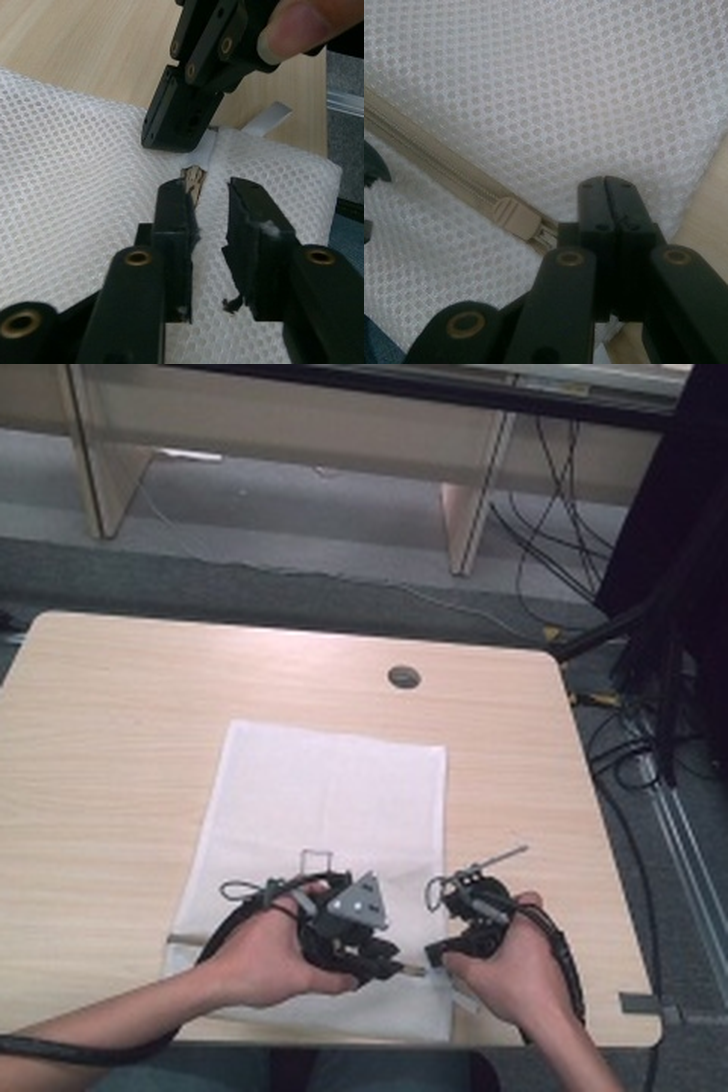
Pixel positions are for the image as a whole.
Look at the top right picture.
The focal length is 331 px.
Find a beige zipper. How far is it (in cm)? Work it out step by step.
Pixel: (405, 152)
Edges: (391, 145), (410, 119)
Size in the image = √((410 − 391)² + (145 − 119)²) = 32 px
Actual size ≈ 1.3 cm
Distance = focal length × actual size ÷ size in the image = 331 × 1.3 ÷ 32 = 13.4 cm
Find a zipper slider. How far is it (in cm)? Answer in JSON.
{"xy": [519, 220], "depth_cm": 11.5}
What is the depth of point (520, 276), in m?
0.11
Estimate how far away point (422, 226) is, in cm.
12.7
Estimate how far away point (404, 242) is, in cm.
12.9
